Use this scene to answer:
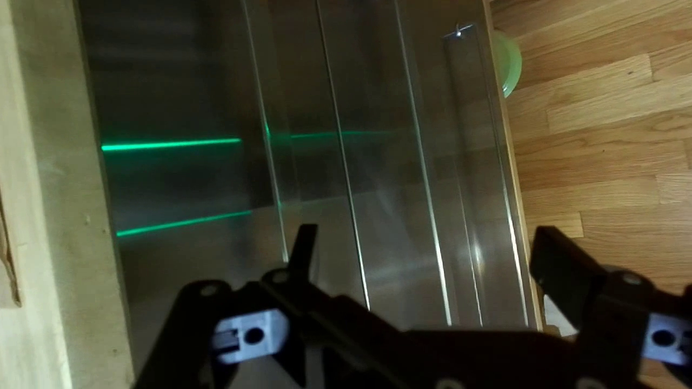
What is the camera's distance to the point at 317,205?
31.6 centimetres

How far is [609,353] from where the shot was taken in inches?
3.10

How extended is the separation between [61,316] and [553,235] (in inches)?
7.46

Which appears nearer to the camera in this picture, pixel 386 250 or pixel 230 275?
pixel 230 275

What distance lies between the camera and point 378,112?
38.3 centimetres

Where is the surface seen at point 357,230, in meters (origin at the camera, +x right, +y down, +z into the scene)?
(0.008, 0.031, 0.344)

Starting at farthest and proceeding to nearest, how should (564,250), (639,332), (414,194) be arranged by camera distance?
1. (414,194)
2. (564,250)
3. (639,332)

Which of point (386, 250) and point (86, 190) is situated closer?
point (86, 190)

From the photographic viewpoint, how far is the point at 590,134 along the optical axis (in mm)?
826

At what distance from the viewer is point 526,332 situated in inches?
3.78

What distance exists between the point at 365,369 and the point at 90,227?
14.3 cm

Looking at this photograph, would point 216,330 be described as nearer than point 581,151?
Yes

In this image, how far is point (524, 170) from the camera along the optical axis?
0.914m

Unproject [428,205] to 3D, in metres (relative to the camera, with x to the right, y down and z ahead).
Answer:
(0.086, 0.010, 0.426)

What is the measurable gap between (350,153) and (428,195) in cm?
12.3

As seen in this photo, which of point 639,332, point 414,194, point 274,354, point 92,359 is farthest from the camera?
point 414,194

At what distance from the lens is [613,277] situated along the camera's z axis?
0.382 feet

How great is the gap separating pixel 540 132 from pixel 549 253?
0.835 m

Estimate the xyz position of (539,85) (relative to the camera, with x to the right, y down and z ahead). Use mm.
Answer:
(421, -245, 876)

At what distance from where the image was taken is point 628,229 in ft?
2.630

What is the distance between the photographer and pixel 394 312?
365 millimetres

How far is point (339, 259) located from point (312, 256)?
0.647 feet

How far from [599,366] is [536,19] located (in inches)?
38.13
